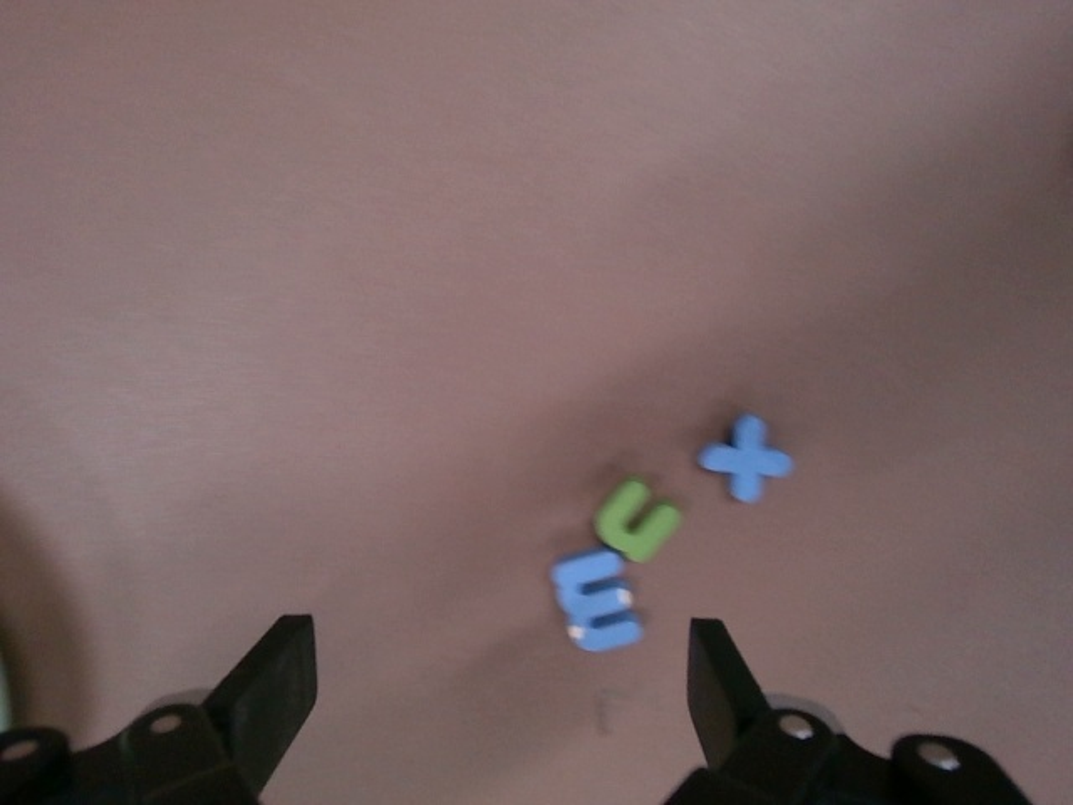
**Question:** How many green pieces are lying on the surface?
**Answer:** Just one

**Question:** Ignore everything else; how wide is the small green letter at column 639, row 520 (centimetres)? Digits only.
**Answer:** 2.6

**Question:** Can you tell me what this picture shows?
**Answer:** Two black gripper fingers reach in over a plain pinkish-brown surface where a few small blue and green letter and symbol pieces are lying.

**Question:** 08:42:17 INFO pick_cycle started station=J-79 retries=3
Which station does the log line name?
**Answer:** J-79

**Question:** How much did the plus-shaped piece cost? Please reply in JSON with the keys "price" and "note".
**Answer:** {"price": null, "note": "The photo can't show what the piece cost."}

